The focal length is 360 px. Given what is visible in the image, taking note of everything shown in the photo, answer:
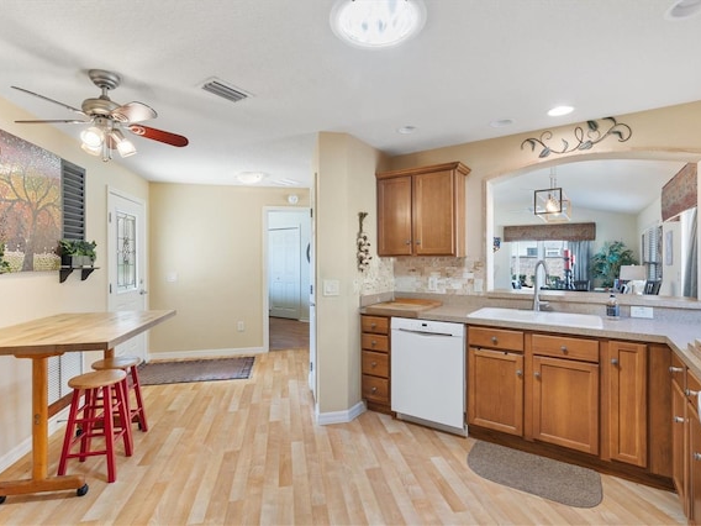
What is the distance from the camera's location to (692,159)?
240cm

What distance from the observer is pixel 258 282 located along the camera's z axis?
4977 millimetres

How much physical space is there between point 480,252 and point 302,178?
243cm

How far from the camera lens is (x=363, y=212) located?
10.4ft

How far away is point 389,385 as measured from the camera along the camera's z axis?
2.95 metres

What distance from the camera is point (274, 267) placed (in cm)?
808

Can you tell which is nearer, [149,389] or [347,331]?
[347,331]

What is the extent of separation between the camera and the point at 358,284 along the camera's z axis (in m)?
3.11

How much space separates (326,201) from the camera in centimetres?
293

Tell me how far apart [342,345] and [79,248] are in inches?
91.5

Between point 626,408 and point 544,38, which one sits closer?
point 544,38

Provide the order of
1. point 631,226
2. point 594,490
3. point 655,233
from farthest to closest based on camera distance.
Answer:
point 631,226
point 655,233
point 594,490

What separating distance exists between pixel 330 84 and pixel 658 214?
4.97 meters

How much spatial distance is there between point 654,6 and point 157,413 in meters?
4.08

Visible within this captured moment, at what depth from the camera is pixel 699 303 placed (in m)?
2.32

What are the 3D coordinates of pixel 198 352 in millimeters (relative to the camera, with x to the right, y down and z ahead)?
(-2059, 1207, 4816)

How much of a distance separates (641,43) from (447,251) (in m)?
1.72

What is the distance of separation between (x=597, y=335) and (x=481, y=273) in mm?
1092

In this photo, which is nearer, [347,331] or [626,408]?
[626,408]

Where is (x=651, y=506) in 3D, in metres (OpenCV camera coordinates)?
(1.59, 1.29, 1.88)

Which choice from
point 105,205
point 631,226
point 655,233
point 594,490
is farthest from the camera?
point 631,226

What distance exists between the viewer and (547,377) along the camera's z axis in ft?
7.55

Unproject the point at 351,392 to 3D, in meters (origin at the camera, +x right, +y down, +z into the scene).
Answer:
(0.00, 1.07, 2.97)
